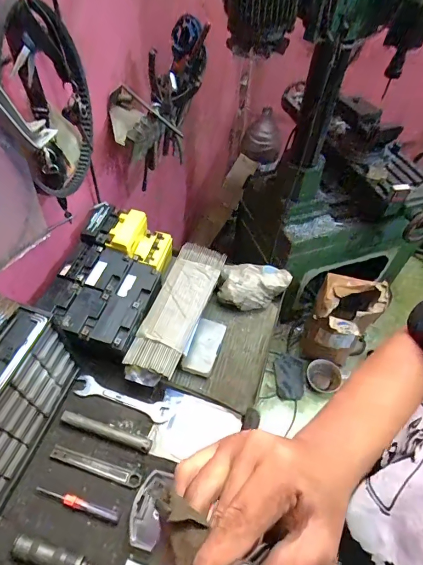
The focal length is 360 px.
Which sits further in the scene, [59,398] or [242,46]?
[242,46]

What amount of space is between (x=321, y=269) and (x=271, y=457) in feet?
4.335

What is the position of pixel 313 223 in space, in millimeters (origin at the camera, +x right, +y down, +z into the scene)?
(372, -216, 1337)

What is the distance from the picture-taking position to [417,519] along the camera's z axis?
21.2 centimetres

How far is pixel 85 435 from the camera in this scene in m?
0.675

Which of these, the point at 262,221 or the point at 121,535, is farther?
the point at 262,221

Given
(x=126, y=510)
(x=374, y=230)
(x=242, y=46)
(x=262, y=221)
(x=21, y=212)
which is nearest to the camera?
(x=21, y=212)

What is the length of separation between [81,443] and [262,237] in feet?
3.534

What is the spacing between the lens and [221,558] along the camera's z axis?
0.185m

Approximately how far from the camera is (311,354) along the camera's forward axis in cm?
163.7

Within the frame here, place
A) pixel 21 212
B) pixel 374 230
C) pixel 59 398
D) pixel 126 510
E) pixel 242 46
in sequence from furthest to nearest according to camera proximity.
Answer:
pixel 374 230 > pixel 242 46 > pixel 59 398 > pixel 126 510 > pixel 21 212

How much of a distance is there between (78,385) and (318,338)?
965mm

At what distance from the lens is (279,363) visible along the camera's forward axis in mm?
1562

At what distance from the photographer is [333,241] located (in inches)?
52.07

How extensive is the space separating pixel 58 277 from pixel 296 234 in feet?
2.786

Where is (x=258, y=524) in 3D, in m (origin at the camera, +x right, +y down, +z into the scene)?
(0.026, 0.134, 0.198)

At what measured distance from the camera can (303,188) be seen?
130.0 cm

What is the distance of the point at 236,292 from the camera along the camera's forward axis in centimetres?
83.5

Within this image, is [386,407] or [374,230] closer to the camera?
[386,407]

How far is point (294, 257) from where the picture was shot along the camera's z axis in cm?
136.7

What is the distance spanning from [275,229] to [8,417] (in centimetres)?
112.8

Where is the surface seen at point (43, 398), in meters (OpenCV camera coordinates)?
(-0.304, 0.210, 0.647)

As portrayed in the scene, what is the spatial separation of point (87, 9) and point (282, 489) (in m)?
0.935
